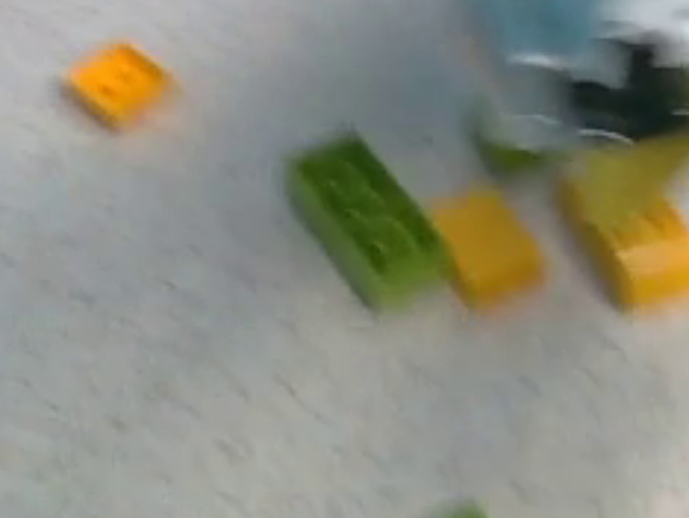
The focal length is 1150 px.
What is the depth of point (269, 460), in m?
0.38
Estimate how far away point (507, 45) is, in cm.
21.8
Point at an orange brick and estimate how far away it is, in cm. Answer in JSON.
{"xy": [487, 245], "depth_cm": 41.9}
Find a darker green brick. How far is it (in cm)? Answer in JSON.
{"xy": [366, 219], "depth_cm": 41.7}
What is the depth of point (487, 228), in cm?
42.4
